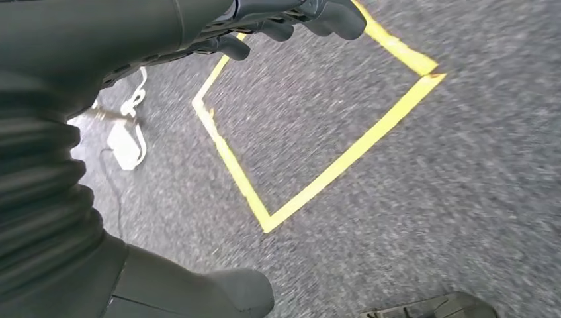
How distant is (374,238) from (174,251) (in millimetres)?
453

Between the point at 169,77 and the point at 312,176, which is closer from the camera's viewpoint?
the point at 312,176

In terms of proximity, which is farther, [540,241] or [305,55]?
[305,55]

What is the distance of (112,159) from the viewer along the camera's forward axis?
85.4cm

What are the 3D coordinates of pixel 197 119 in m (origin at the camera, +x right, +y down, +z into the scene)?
(-0.203, -0.090, 0.694)

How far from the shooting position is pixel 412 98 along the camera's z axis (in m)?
0.452

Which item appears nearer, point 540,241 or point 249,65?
point 540,241

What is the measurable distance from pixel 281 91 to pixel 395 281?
39.5 centimetres

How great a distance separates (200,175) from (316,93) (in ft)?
1.051

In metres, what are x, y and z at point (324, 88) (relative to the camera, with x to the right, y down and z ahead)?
(0.081, -0.128, 0.533)

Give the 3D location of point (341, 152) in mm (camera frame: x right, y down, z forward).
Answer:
(104, -7, 496)

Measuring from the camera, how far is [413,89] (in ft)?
1.488

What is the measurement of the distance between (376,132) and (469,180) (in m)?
0.149

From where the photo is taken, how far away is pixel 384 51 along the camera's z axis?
1.597 ft

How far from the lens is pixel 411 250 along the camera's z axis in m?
0.414

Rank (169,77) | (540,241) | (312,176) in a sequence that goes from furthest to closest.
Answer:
(169,77) > (312,176) > (540,241)

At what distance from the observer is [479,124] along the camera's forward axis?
400mm

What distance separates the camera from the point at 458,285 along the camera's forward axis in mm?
379

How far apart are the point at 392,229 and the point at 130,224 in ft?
2.155

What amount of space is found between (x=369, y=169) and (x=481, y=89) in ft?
0.638

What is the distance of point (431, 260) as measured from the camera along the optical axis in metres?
0.400

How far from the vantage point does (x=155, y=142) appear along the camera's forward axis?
0.762 m

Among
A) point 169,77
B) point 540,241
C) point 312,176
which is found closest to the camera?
point 540,241
